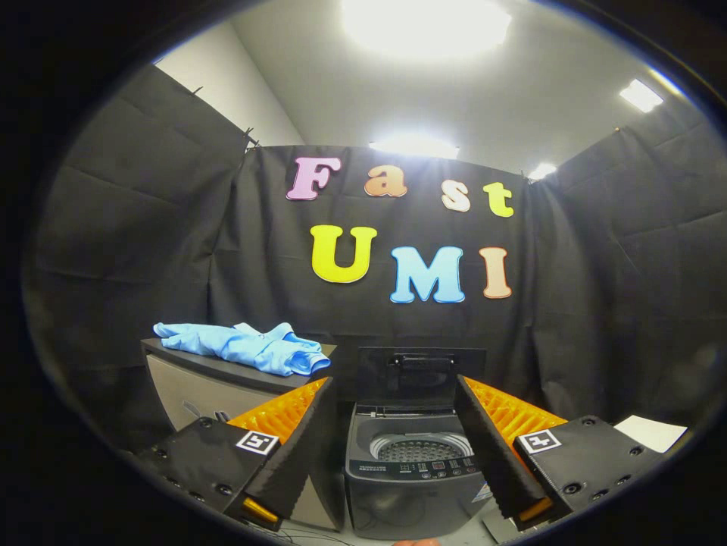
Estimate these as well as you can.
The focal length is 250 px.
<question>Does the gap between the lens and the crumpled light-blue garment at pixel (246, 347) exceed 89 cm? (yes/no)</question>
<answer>no</answer>
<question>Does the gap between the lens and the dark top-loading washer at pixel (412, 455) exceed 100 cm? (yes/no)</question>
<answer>no</answer>
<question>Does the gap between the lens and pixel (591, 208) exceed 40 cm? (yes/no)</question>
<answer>yes</answer>
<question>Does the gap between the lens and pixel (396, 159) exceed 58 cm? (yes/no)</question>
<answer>yes</answer>
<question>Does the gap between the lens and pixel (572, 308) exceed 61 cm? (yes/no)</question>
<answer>yes</answer>
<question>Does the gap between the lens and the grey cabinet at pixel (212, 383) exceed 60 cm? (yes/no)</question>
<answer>no</answer>
